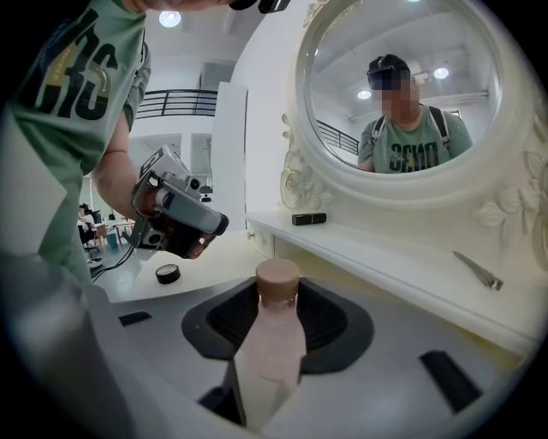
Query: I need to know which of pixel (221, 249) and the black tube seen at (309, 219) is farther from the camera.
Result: pixel (221, 249)
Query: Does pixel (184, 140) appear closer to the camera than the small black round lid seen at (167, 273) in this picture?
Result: no
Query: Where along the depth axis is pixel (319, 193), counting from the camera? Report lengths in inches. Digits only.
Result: 11.3
